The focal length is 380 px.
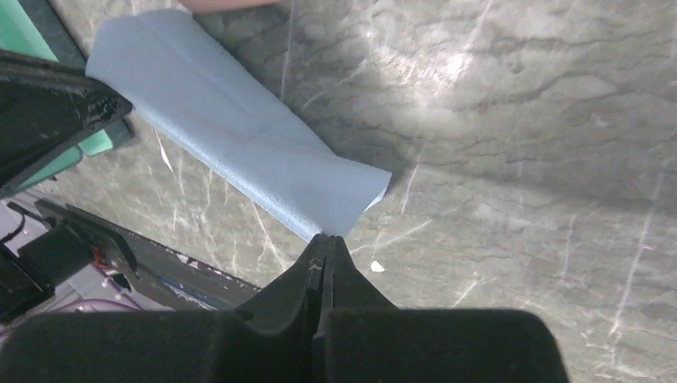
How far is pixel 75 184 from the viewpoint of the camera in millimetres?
427

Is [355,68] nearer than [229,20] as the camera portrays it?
Yes

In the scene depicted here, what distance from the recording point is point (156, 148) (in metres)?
0.285

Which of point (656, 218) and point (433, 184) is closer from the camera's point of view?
point (656, 218)

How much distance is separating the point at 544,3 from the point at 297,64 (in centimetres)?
10.2

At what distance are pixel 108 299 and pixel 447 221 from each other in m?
0.611

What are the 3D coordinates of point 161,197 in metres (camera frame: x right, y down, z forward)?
(-0.152, 0.005, 0.327)

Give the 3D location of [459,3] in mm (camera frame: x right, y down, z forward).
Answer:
(41, -63, 127)

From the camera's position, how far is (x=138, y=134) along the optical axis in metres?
0.290

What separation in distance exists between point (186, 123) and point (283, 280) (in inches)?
3.43

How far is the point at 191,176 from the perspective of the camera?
28.2 centimetres

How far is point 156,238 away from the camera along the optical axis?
0.388m

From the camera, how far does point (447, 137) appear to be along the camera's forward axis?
15.6 centimetres

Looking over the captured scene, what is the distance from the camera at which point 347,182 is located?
6.16 inches

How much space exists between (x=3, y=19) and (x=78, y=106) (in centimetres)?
20.3

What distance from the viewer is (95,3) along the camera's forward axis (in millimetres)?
229

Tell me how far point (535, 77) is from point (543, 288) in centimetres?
9.8

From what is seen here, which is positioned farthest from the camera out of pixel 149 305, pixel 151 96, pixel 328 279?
pixel 149 305

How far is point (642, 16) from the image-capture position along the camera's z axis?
10.5 centimetres

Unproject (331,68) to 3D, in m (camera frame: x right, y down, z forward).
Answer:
(-0.003, -0.054, 0.167)

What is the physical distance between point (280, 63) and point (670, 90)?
14.7cm

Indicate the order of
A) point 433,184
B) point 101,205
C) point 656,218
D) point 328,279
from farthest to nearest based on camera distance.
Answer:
point 101,205, point 433,184, point 656,218, point 328,279
